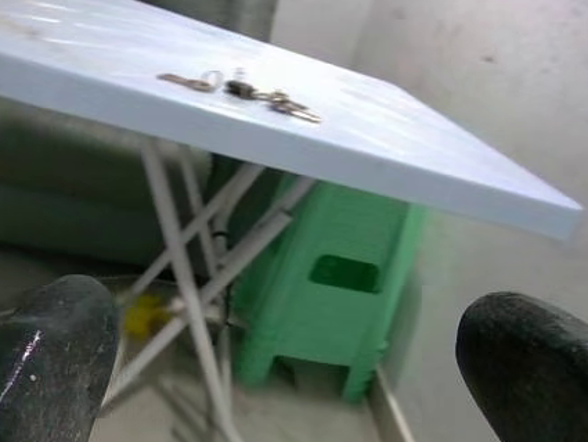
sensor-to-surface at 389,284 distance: 1264 mm
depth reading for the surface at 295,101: 721 mm
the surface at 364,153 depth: 607 mm
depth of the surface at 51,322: 75 mm
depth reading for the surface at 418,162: 638 mm
